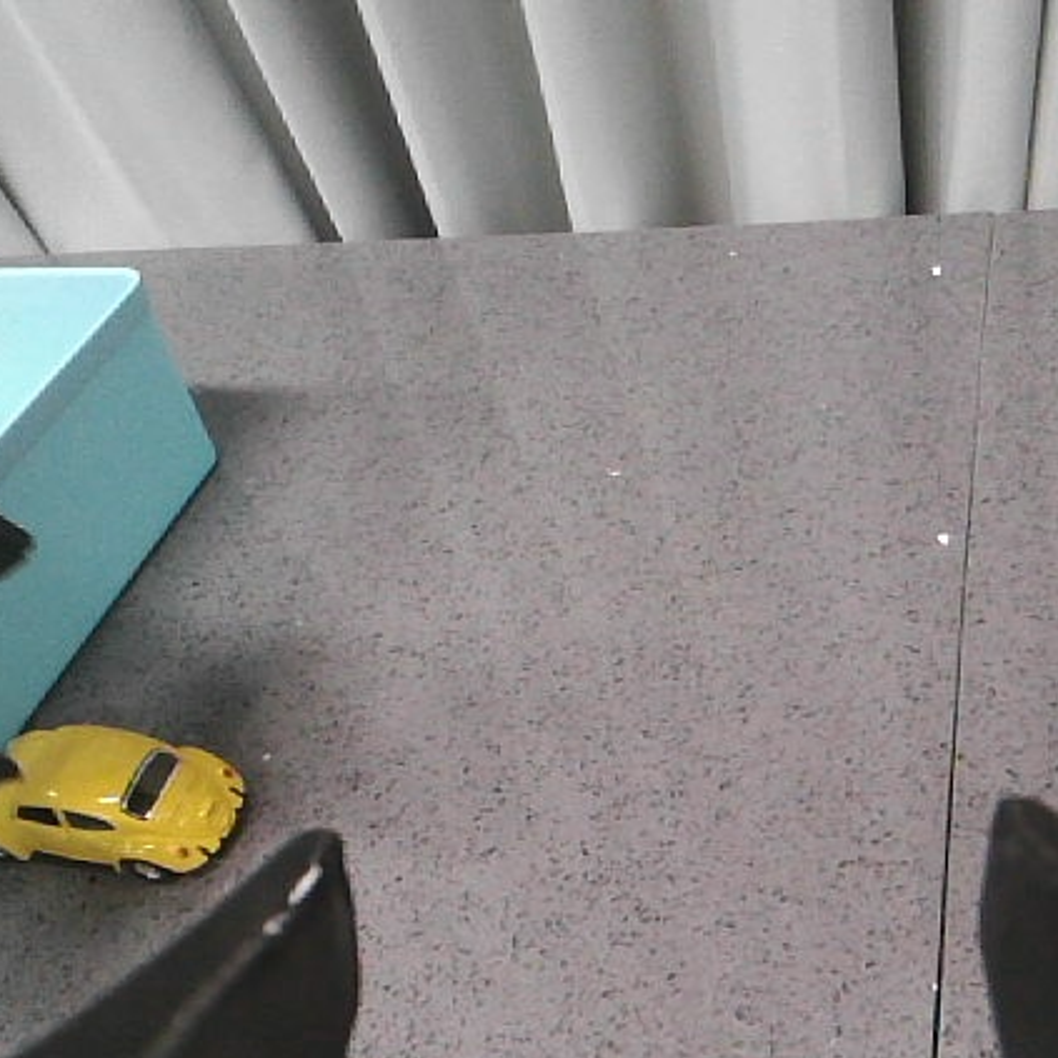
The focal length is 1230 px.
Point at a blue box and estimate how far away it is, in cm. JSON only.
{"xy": [93, 418], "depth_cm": 50.8}
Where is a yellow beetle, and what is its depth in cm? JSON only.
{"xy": [121, 799], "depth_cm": 42.1}
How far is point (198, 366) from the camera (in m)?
0.660
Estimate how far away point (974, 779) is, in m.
0.406
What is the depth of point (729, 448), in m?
0.540
